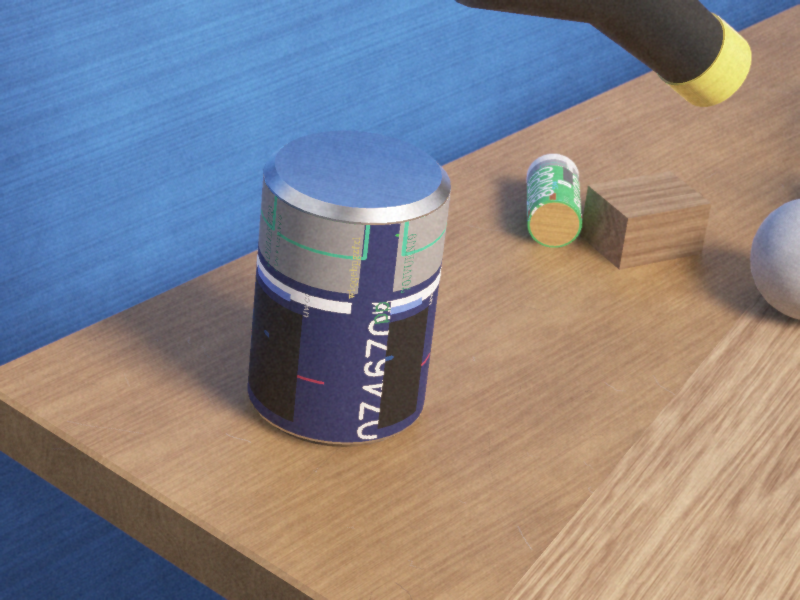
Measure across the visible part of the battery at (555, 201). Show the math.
Physical size: about 2.5 cm
Opposite edges: (527, 201), (579, 201)
Apparent size = 579 - 527 = 52 px
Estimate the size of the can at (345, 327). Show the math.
Physical size: about 12.7 cm
Opposite edges: (337, 446), (360, 131)
Apparent size = sqrt((360 - 337)^2 + (446 - 131)^2) = 316 px
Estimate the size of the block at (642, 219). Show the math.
Physical size: about 6.3 cm
Opposite edges: (580, 231), (710, 208)
Apparent size = sqrt((710 - 580)^2 + (231 - 208)^2) = 132 px
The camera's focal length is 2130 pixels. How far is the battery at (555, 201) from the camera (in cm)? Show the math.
Depth = focal length * physical size / apparent size = 2130 * 2.5 / 52 = 102.4 cm
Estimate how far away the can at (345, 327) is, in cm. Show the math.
Depth = focal length * physical size / apparent size = 2130 * 12.7 / 316 = 85.6 cm
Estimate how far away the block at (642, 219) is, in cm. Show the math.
Depth = focal length * physical size / apparent size = 2130 * 6.3 / 132 = 101.7 cm
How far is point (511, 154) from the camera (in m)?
1.11
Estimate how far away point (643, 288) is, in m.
1.00
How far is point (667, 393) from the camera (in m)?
0.92
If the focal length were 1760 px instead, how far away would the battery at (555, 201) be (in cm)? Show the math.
Depth = focal length * physical size / apparent size = 1760 * 2.5 / 52 = 84.6 cm
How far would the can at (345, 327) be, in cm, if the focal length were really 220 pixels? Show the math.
Depth = focal length * physical size / apparent size = 220 * 12.7 / 316 = 8.8 cm
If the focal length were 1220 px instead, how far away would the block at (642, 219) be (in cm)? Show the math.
Depth = focal length * physical size / apparent size = 1220 * 6.3 / 132 = 58.2 cm
